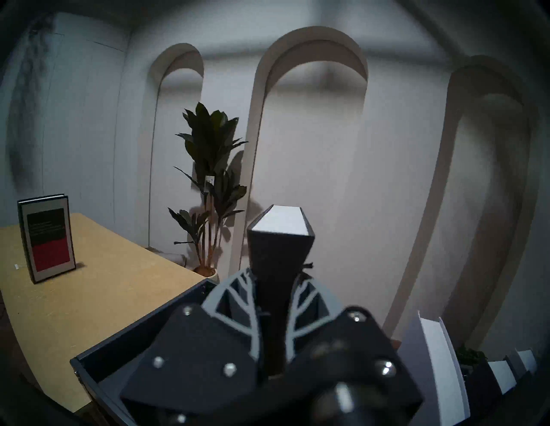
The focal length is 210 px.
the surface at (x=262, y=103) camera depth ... 165 cm
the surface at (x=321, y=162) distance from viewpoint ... 156 cm
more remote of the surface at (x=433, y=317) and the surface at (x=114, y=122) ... The surface at (x=114, y=122)
